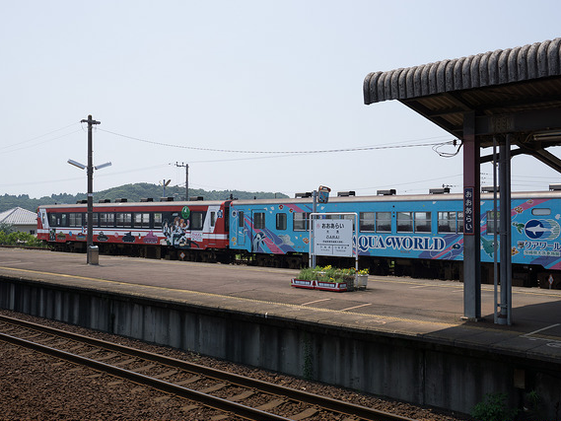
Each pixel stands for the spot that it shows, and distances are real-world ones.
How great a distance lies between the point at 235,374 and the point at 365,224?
552 inches

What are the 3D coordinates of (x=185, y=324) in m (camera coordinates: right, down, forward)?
(-2.48, 3.00, 14.19)

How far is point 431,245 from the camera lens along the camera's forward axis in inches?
879

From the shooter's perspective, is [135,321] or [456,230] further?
[456,230]

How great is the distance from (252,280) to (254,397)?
9.58 metres

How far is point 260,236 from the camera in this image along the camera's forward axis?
2807 cm

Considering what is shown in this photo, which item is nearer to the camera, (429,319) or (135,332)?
(429,319)

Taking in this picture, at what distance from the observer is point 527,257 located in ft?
65.5

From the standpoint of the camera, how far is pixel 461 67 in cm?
1009

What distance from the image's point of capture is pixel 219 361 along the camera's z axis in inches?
522

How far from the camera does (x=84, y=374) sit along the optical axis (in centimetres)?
1174

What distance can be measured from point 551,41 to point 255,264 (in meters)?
21.8

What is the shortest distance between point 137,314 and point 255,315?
4.93 meters

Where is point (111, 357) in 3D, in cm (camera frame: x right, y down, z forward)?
(-412, 359, 1323)

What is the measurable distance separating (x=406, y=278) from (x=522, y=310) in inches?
362

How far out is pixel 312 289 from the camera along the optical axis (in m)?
17.1

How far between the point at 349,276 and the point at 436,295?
8.66 ft

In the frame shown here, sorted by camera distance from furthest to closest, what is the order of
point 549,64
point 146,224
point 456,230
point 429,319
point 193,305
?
point 146,224 → point 456,230 → point 193,305 → point 429,319 → point 549,64

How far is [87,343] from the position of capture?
14.7 metres

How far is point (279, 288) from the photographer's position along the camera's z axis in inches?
682

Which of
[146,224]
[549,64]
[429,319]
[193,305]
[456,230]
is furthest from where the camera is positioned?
[146,224]

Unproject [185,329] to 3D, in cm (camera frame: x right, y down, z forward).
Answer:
(-248, 312, 1419)
